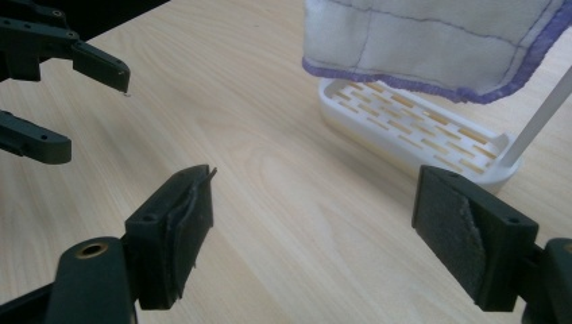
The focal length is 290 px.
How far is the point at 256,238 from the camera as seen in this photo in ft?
0.71

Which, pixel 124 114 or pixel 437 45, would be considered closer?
pixel 437 45

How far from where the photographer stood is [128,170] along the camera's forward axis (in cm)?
27.3

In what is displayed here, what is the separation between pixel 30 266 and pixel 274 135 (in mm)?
222

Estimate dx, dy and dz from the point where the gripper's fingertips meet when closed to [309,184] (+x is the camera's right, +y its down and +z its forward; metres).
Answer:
(0.011, 0.012, 0.125)

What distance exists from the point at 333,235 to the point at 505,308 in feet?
0.46

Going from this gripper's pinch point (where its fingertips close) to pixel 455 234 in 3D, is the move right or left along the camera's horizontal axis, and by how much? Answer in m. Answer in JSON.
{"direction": "right", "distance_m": 0.038}

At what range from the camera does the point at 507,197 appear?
208 millimetres

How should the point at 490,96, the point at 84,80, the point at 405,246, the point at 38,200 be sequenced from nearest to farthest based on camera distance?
the point at 490,96
the point at 405,246
the point at 38,200
the point at 84,80

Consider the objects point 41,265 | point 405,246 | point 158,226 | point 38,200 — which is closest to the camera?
point 158,226

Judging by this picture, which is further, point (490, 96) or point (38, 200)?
point (38, 200)

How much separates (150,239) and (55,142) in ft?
0.48

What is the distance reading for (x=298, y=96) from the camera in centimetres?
29.9

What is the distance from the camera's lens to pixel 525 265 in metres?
0.07

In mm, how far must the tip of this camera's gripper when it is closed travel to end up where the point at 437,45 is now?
105

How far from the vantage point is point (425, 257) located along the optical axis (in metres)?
0.19

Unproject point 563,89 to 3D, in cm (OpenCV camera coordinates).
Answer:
(13.9, -3.6, 14.6)

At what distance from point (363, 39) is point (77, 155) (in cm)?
29.0

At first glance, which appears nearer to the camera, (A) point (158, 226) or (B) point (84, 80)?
(A) point (158, 226)

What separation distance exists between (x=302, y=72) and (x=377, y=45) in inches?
6.24

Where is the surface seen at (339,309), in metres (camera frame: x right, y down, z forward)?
(0.034, 0.092, 0.182)

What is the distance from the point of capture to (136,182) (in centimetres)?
26.3

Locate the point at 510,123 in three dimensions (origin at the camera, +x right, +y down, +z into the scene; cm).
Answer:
(18.9, -3.2, 24.4)

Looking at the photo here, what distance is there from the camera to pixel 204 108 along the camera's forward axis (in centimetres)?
30.8

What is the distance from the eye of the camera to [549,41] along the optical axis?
0.398 feet

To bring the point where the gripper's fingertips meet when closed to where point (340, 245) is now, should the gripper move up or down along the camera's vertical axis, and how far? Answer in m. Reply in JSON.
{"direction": "down", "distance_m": 0.052}

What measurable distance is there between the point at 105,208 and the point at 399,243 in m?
0.24
